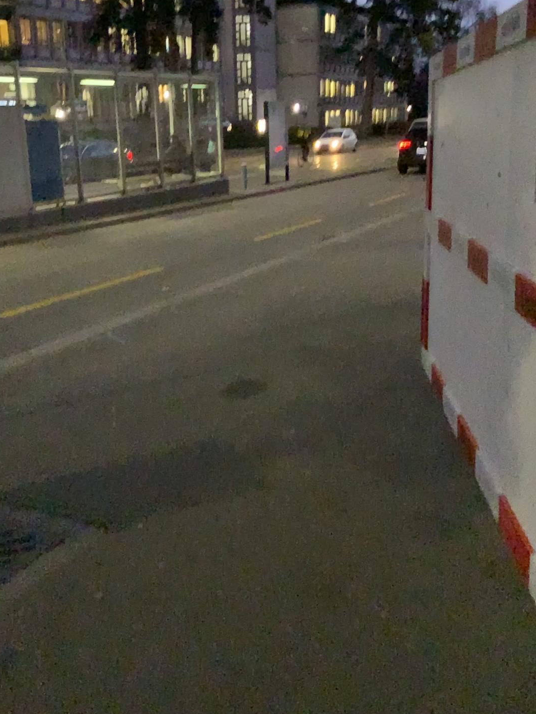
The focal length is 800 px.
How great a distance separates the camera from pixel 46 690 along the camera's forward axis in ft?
8.41

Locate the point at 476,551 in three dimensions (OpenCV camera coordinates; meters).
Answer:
(0.84, 0.78, 3.29)

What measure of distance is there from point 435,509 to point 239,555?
0.93 meters

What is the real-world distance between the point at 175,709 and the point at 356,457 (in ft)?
6.55

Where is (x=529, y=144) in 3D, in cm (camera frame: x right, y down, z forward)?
(90, -73, 275)

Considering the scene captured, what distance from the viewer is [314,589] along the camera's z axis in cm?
307

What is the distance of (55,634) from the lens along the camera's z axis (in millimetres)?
2845

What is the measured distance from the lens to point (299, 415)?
4848mm

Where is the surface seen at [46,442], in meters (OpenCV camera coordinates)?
(-1.25, 0.48, 4.53)

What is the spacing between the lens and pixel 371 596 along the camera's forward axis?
9.87 feet

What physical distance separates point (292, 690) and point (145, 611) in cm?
68

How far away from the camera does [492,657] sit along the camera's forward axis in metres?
2.66

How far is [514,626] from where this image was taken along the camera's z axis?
2812 millimetres

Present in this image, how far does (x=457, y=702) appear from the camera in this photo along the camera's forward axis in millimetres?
2464

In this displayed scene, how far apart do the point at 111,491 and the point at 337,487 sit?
1101 mm

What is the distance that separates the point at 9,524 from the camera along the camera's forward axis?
3645mm
